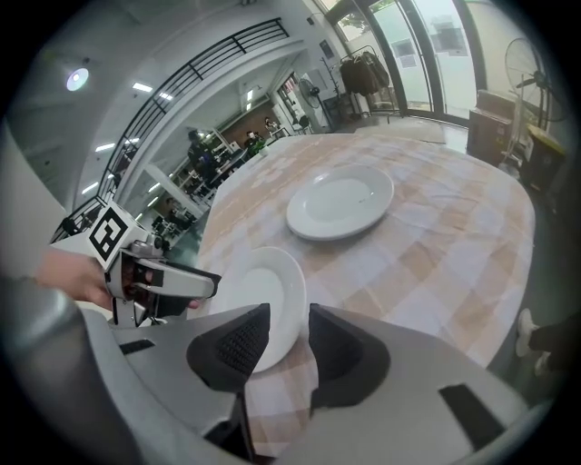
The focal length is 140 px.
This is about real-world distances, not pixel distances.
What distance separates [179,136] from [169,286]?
4712mm

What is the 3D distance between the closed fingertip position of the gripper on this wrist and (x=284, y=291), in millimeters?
31

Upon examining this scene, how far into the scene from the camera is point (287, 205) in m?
0.254

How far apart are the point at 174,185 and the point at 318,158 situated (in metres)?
4.357

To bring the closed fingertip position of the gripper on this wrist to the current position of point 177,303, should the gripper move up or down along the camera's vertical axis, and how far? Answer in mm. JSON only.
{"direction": "down", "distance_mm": 44}

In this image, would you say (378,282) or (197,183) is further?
(197,183)

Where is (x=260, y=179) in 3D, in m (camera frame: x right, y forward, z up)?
(-0.106, 0.447, 0.191)

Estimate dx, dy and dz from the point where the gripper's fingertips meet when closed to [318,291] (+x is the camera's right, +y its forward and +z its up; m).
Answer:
(0.033, 0.021, -0.003)

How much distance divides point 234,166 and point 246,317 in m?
2.108

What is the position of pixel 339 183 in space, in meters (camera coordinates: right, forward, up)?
(0.077, 0.204, 0.082)

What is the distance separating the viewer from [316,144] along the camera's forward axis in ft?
1.354

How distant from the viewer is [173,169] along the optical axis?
327.1 centimetres

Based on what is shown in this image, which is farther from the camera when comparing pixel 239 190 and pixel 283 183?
pixel 239 190

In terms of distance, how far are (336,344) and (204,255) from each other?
0.353m

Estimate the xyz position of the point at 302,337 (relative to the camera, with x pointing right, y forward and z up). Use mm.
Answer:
(10, 105, -92)

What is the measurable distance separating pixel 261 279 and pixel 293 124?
16.901 ft

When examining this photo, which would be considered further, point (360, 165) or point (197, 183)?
point (197, 183)

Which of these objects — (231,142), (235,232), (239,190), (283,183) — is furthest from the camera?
(231,142)

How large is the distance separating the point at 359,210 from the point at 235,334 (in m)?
0.166

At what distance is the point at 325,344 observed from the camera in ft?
0.249

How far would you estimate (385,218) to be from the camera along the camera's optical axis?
13.6 cm

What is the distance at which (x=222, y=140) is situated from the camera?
10.806 feet

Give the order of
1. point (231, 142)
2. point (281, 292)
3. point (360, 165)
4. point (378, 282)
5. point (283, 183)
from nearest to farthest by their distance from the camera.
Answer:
point (378, 282), point (281, 292), point (360, 165), point (283, 183), point (231, 142)

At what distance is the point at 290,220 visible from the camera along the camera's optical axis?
0.645 feet

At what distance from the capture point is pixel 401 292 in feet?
0.291

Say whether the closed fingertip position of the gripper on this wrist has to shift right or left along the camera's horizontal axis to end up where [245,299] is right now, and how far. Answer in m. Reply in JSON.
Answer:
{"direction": "left", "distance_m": 0.048}

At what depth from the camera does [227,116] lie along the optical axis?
3.268m
